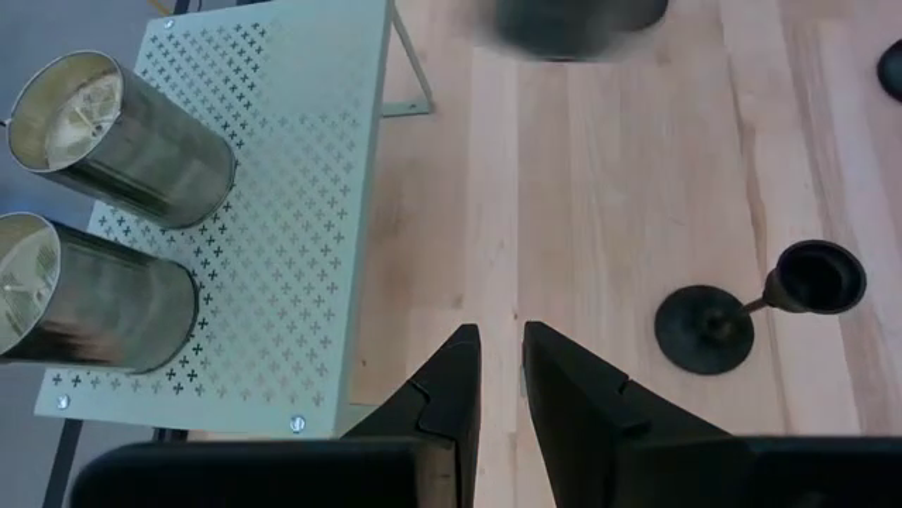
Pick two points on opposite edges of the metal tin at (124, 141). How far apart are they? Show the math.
Real size ≈ 7.1 cm
Endpoints: (100, 200), (147, 85)
Apparent size = √((147 - 100)² + (200 - 85)²) = 124 px
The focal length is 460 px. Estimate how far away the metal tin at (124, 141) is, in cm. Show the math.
Distance = focal length · real size / apparent size = 460 · 7.1 / 124 = 26.3 cm
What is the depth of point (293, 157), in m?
0.309
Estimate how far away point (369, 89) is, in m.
0.311
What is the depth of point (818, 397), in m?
0.323
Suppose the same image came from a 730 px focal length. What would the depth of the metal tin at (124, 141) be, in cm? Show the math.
Distance = focal length · real size / apparent size = 730 · 7.1 / 124 = 41.8 cm
